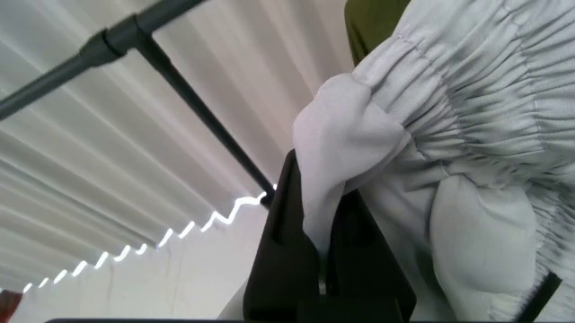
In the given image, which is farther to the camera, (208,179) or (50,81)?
(208,179)

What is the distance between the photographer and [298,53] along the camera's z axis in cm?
107.9

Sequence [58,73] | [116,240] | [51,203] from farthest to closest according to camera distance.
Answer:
[116,240], [51,203], [58,73]

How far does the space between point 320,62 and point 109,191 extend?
1.189m

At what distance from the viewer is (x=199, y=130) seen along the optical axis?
1.265 metres

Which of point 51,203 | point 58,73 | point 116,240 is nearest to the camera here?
point 58,73

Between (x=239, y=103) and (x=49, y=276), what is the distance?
1954 millimetres

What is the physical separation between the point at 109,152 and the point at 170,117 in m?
0.330

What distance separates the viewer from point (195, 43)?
1.020 meters

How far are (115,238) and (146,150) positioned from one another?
30.79 inches

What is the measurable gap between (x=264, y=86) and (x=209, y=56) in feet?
0.772

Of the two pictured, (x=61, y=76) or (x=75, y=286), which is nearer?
(x=61, y=76)

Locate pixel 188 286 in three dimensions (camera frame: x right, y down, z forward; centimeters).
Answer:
(-50.7, 64.7, 152.2)

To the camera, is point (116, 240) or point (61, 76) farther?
point (116, 240)

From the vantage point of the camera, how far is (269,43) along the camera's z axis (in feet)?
3.426

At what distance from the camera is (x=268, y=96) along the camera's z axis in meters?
1.212

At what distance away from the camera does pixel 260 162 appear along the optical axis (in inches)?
54.48

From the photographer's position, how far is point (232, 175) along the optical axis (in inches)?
59.55

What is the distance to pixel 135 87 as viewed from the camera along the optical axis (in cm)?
111.5

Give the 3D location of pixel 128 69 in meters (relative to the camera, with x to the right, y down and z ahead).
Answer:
(-0.572, -0.343, 1.062)

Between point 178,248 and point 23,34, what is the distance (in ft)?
4.036

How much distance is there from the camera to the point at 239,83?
3.802 ft

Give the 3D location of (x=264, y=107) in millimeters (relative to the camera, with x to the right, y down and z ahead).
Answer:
(-89, -240, 1255)
